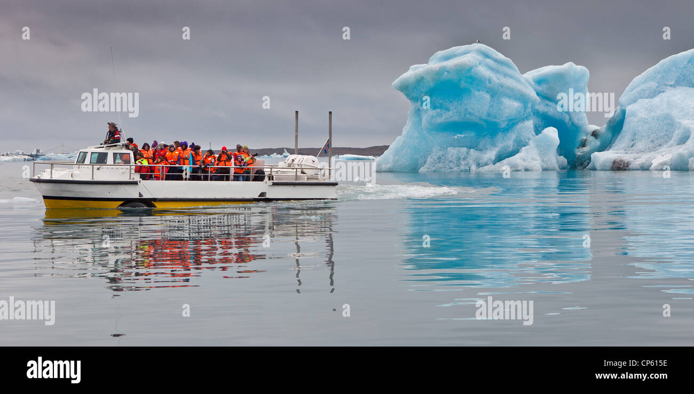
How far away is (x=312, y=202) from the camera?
26.9 m

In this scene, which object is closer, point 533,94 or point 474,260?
point 474,260

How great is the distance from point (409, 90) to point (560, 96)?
15.7 metres

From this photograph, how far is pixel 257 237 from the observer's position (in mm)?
15594

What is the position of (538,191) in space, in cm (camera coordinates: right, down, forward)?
(1112, -34, 3669)

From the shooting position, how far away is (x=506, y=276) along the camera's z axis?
10.0 m

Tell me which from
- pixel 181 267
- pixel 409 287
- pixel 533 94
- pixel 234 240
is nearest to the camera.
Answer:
pixel 409 287

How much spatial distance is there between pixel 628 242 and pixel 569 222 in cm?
509

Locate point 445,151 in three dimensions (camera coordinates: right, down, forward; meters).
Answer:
(9.78, -4.51, 62.88)

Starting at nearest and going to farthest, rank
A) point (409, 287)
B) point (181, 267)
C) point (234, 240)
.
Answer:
1. point (409, 287)
2. point (181, 267)
3. point (234, 240)

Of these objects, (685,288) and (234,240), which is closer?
(685,288)

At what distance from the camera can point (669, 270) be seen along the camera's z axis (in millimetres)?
10680

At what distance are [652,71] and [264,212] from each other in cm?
5357

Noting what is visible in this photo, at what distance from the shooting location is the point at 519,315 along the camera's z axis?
7.51 meters

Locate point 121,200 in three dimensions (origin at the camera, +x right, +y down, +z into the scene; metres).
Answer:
(-8.31, 0.12, 23.34)

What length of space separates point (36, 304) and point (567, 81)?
6137cm

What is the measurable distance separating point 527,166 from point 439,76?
1234cm

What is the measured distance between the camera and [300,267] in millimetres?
11086

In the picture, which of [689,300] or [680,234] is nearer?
[689,300]

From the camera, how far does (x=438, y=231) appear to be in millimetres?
17203

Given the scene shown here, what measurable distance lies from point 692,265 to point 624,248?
2359mm

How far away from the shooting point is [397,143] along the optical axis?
6506 cm

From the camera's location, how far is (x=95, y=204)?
2314 cm
